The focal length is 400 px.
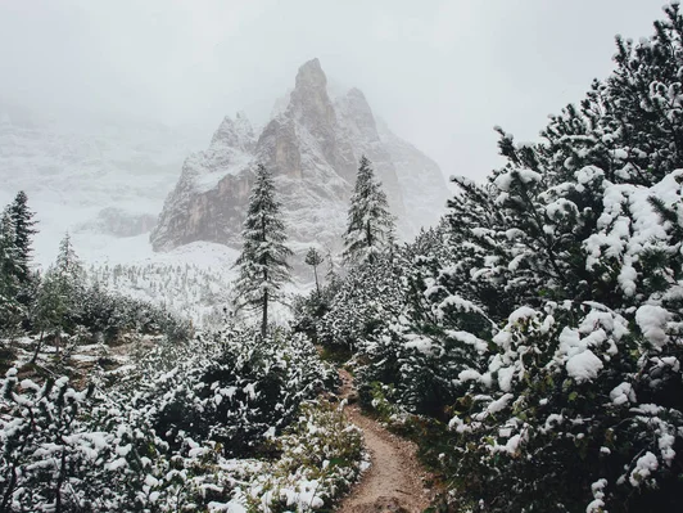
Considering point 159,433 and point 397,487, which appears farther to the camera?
point 159,433

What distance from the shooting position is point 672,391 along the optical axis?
312cm

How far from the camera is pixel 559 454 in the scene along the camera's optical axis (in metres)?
3.07

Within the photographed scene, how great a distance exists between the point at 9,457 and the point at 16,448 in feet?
0.29

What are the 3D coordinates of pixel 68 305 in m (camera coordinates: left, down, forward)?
(22.48, 4.03, 32.57)

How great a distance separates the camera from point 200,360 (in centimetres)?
1049

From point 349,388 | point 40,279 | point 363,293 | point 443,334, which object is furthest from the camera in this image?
point 40,279

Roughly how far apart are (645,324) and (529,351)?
0.74 metres

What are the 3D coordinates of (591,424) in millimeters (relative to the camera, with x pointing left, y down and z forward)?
(-1725, 1165, 2833)

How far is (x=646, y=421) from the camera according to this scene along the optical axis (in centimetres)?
274

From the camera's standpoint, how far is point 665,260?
2.71m

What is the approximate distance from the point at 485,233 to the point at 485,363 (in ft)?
5.04

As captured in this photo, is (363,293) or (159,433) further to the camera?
(363,293)

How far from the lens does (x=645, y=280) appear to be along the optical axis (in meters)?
2.87

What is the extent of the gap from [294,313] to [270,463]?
30442 millimetres

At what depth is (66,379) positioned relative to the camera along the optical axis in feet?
12.3

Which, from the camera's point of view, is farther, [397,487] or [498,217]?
[397,487]

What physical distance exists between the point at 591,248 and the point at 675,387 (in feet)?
3.88

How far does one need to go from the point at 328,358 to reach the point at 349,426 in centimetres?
1274

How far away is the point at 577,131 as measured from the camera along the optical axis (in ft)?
20.7

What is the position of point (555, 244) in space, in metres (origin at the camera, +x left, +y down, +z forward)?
(-2.06, -0.11, 3.95)

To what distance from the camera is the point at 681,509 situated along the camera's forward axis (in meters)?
2.81

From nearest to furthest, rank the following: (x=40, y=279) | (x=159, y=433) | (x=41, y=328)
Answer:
(x=159, y=433) < (x=41, y=328) < (x=40, y=279)
